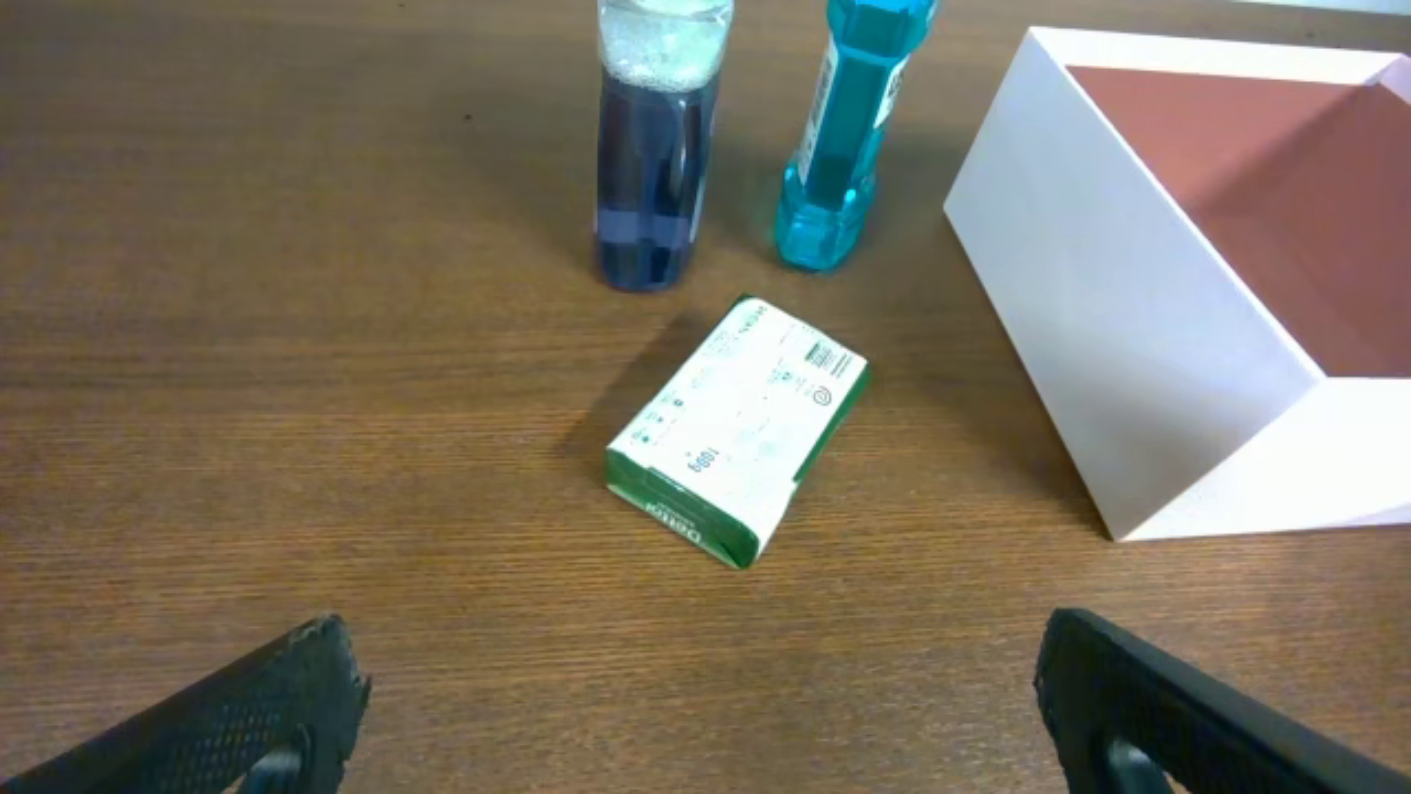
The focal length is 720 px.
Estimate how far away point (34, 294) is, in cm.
26.4
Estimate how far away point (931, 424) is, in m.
0.280
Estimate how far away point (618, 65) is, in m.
0.232
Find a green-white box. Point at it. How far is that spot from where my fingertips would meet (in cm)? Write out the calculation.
Where the fingertips would meet: pixel (701, 653), depth ≈ 9.5 cm
Green-white box: pixel (735, 426), depth ≈ 23.3 cm
Forward = object depth - fingertip depth = 23.3 - 9.5 = 13.8 cm
Right of the fingertips ≈ 0.9 cm
Down from the fingertips ≈ -2.5 cm
Distance = sqrt(forward^2 + right^2 + down^2) = sqrt(13.8^2 + 0.9^2 + (-2.5)^2) = 14.1 cm
